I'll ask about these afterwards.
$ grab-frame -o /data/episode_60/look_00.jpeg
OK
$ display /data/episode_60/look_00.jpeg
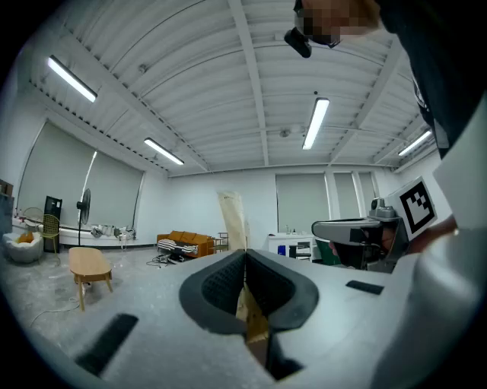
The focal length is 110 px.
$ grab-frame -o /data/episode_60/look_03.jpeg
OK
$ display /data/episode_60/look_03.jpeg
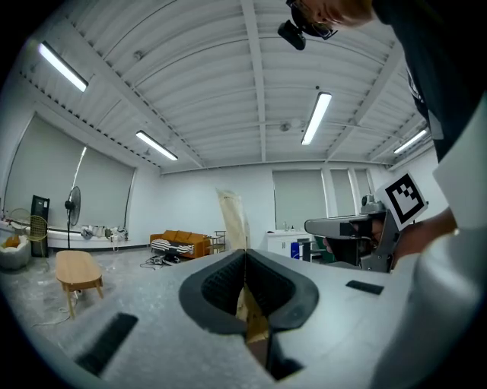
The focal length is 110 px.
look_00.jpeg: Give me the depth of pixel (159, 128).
185cm.
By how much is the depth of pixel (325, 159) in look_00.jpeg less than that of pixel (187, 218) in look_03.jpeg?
55cm.
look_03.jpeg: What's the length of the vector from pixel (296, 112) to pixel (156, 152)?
394cm.
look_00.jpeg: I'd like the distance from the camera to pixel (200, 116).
187cm.
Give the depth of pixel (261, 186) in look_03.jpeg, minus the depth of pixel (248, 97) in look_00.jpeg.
187cm.
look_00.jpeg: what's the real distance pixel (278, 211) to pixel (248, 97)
291cm.
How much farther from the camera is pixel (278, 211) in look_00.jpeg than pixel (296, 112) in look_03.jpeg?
149cm.
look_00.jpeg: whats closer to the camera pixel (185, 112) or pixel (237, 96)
Pixel (237, 96).
